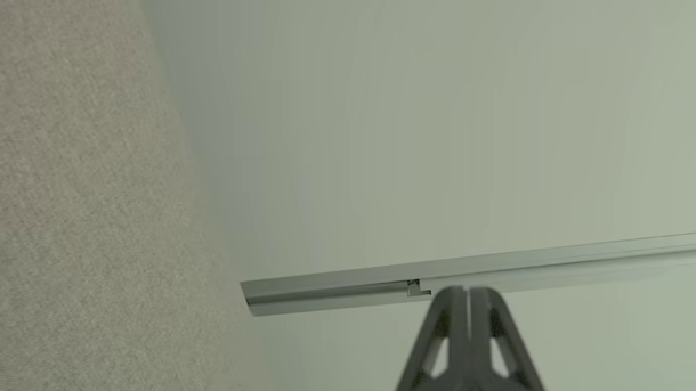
The camera sees the point at [289, 62] at a depth of 27 inches.
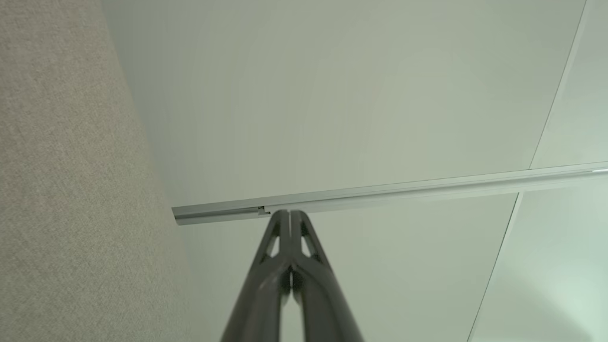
The camera sees the point at [577, 13] at a depth of 24 inches.
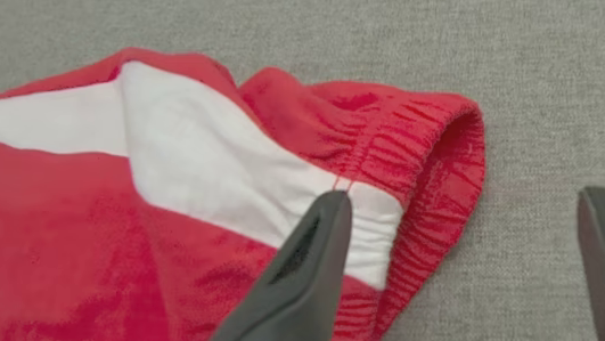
The camera sees the point at [97, 97] at a depth of 8 inches.
